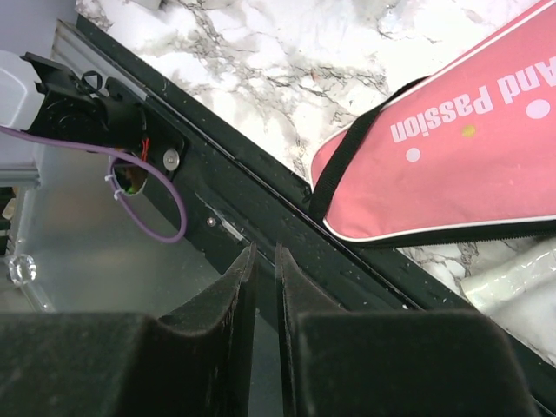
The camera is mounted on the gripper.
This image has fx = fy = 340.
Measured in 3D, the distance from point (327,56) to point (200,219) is 24.0 cm.
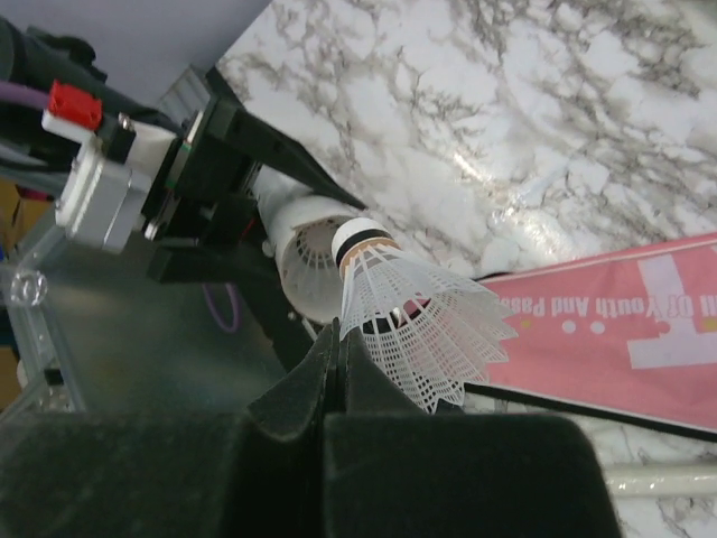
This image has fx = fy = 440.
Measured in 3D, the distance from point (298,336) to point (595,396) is 34.2 cm.
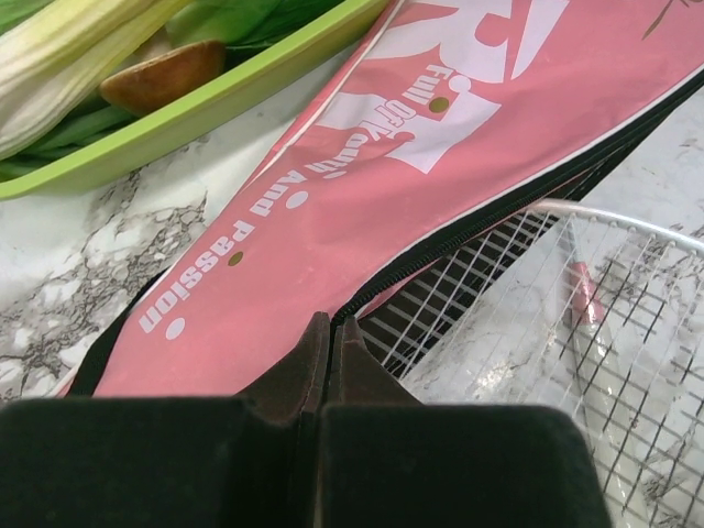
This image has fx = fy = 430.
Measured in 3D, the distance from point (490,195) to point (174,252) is 23.2 cm.
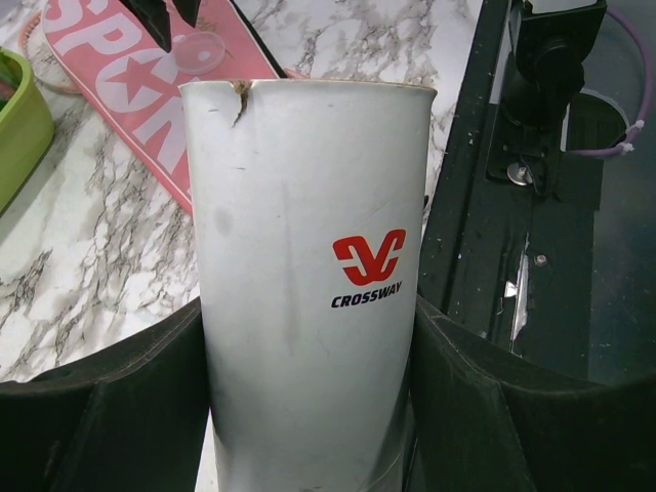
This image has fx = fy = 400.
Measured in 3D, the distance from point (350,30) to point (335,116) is 54.6 cm.
